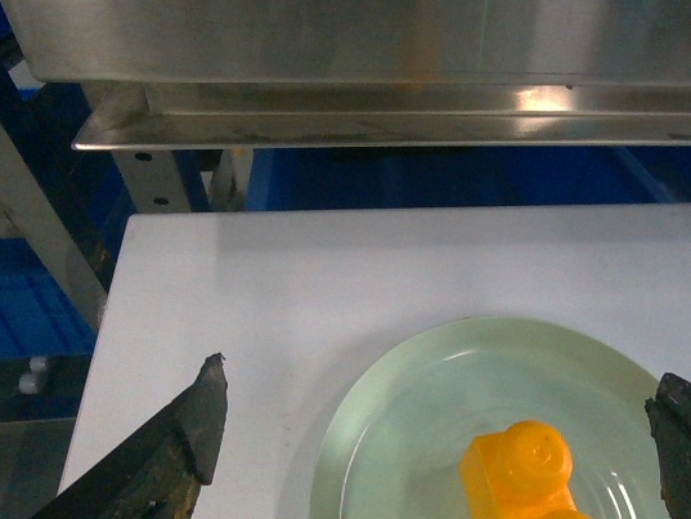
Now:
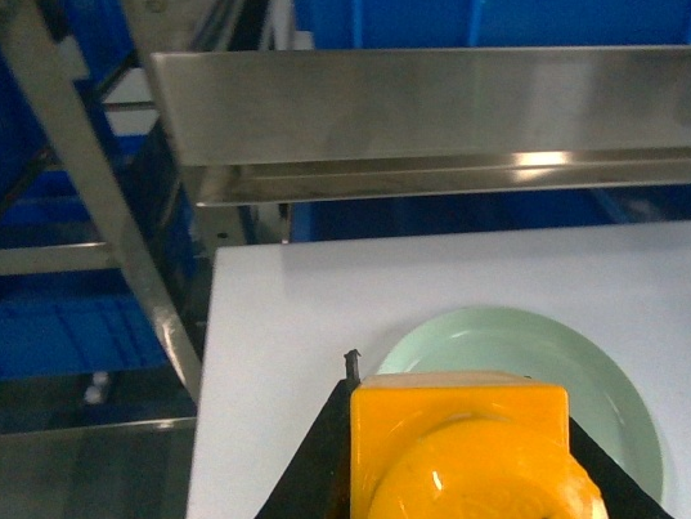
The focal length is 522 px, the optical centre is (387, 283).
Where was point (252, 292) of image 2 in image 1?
[171, 280]
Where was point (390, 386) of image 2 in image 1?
moved
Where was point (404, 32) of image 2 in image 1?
out of view
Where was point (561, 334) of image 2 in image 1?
[605, 355]
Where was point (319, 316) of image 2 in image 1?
[262, 316]
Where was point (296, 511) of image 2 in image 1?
on the gripper
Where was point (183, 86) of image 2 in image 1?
out of view
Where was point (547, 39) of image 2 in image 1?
out of view
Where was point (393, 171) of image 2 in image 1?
[371, 110]
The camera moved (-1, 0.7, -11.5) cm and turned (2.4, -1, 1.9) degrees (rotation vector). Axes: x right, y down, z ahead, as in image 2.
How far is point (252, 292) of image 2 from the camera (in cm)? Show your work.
Same point in image 1: (171, 280)
Lens distortion: small
Without the rotation = (171, 280) rotated by (-2.4, 1, -1.9) degrees = (182, 309)
Shift in x = 182 - 252 = -70 px
Pixels from centre = 182 - 387 = -205 px
Depth = (focal length * move right - pixels from centre * move ahead) / shift = (522 * (-1) - (-205) * (-11.5)) / (-70) = (-522 - 2357.5) / (-70) = -2879.5 / (-70) = 41.1 cm
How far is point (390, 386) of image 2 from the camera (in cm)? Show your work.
Same point in image 1: it moved, so can't triangulate
Estimated depth ≈ 7.6 cm
